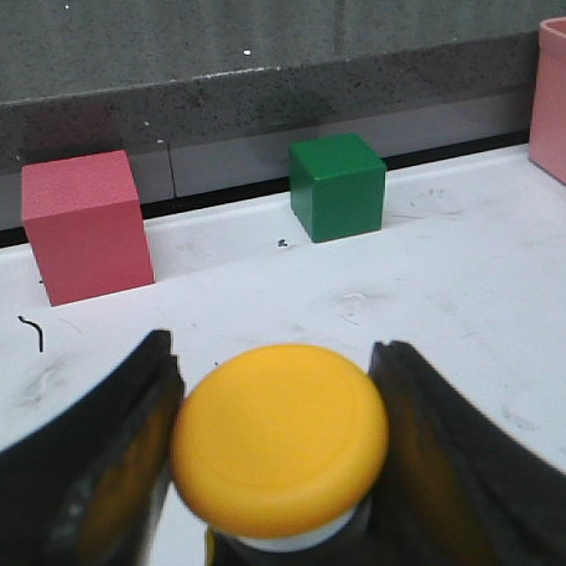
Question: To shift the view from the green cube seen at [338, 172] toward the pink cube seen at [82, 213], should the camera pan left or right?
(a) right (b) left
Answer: b

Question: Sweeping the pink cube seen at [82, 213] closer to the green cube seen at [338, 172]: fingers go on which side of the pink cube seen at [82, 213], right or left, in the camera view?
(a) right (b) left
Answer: b

